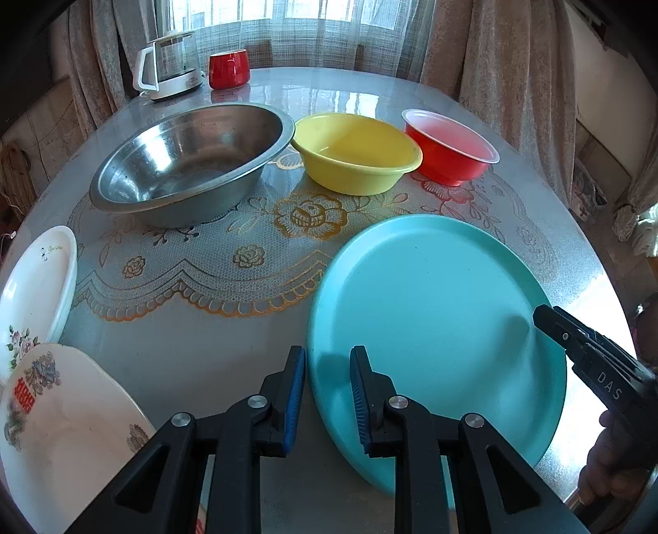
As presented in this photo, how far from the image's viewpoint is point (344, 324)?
0.141m

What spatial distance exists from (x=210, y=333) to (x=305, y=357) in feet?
0.190

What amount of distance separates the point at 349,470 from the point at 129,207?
0.616 ft

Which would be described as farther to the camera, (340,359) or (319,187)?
(319,187)

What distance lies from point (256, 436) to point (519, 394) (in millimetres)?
169

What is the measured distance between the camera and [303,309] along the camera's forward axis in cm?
14.7

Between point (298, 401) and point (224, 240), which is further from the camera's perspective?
point (224, 240)

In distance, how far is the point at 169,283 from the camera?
14.5cm

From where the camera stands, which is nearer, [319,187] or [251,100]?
[319,187]

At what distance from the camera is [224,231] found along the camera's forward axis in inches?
6.80

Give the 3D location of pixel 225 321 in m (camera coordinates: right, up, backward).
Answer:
(-0.059, -0.020, -0.138)

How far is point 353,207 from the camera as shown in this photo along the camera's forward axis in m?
0.198

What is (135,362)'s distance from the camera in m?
0.115

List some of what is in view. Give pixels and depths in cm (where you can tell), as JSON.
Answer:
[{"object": "steel bowl", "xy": [189, 160], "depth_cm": 20.0}, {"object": "yellow bowl", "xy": [355, 151], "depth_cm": 23.3}, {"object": "big teal plate", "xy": [432, 328], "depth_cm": 14.9}, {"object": "red bowl", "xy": [450, 146]}]

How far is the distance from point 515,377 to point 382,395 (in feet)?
0.410

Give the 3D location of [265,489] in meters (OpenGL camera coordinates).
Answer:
(-0.031, -0.101, -0.093)

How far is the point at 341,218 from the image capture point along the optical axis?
0.190 metres

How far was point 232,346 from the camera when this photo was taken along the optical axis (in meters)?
0.130
